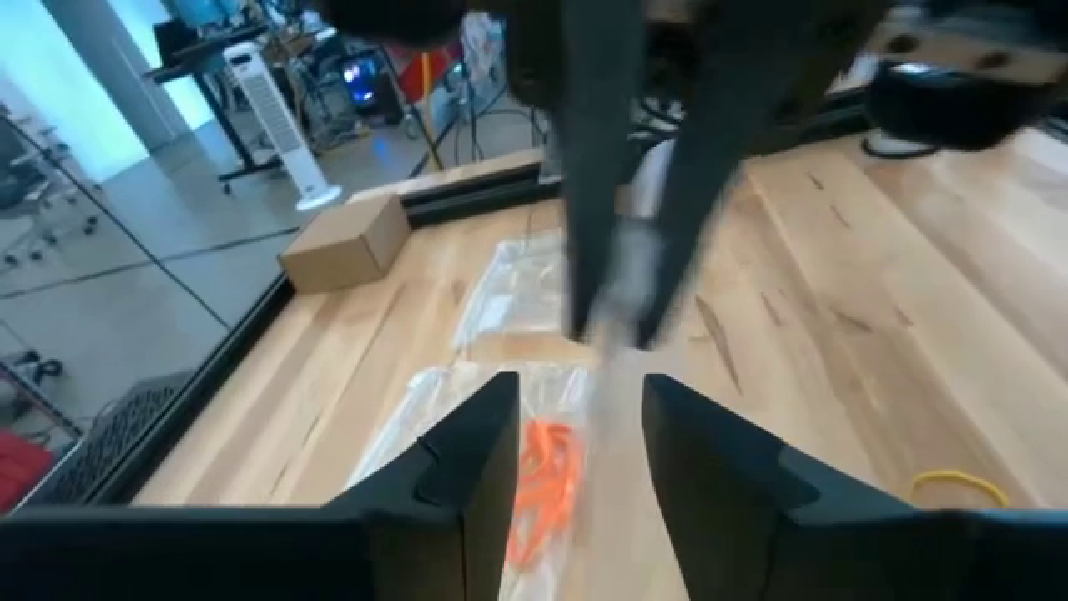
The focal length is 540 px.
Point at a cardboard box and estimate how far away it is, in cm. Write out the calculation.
Location: (342, 251)
Edge pixels: (281, 262), (409, 230)
Size in the image = √((409 − 281)² + (262 − 230)²) = 132 px
True size ≈ 14.1 cm
Depth = focal length × true size / size in the image = 540 × 14.1 / 132 = 57.7 cm
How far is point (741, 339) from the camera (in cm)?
35.1
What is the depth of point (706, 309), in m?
0.384
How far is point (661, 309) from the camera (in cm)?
9.5
